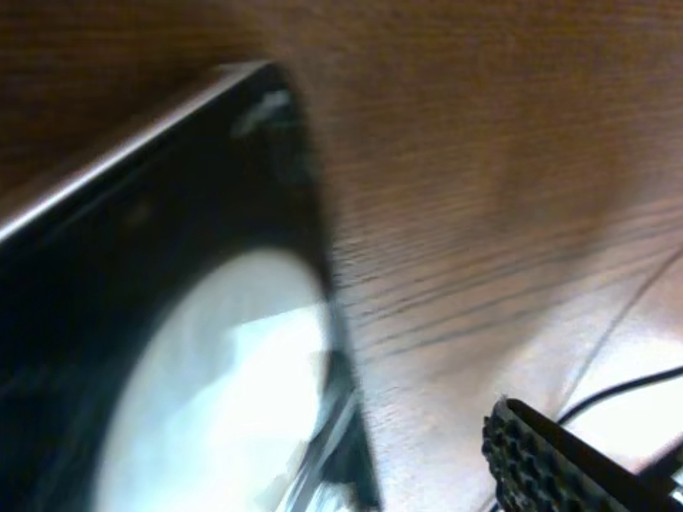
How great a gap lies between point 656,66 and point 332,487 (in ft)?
0.524

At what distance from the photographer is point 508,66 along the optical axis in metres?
0.103

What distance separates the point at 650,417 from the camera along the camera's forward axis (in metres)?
0.366

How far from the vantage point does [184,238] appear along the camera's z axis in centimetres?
7.9

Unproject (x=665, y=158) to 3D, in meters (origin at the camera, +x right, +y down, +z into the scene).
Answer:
(0.114, -0.034, 0.164)

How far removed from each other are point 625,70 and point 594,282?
0.085 metres

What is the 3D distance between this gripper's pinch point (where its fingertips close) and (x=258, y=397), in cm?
2.1

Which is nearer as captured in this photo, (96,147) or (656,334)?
(96,147)

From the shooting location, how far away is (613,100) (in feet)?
0.429

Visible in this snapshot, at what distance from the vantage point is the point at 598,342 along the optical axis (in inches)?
8.58

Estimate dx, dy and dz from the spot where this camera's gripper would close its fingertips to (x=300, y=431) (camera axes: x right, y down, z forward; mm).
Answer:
(-8, 13, 28)

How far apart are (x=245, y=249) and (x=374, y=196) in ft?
0.102

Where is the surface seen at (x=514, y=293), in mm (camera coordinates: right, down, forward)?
(57, 12, 154)

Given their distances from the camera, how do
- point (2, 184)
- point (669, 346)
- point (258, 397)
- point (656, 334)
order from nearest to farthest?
point (2, 184) → point (258, 397) → point (656, 334) → point (669, 346)

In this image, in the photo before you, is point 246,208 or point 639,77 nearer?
point 246,208

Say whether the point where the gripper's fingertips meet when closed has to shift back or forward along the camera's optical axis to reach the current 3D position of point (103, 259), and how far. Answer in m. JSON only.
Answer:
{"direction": "back", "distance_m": 0.024}

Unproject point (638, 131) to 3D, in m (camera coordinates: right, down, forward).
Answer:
(0.093, -0.039, 0.146)

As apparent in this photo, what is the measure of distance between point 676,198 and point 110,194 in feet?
0.676

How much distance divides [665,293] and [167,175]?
25.3 cm

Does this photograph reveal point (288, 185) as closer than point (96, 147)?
No

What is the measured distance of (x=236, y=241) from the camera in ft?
0.282

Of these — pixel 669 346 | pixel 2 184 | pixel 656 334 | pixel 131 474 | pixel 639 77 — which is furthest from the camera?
pixel 669 346

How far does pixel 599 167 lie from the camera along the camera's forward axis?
5.66 inches

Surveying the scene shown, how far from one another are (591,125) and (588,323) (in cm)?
10.2

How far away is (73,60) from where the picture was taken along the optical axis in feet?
0.201

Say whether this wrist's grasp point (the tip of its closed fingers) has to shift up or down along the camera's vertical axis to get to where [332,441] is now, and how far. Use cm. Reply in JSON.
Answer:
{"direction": "down", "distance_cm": 2.1}

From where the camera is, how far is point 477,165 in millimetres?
114
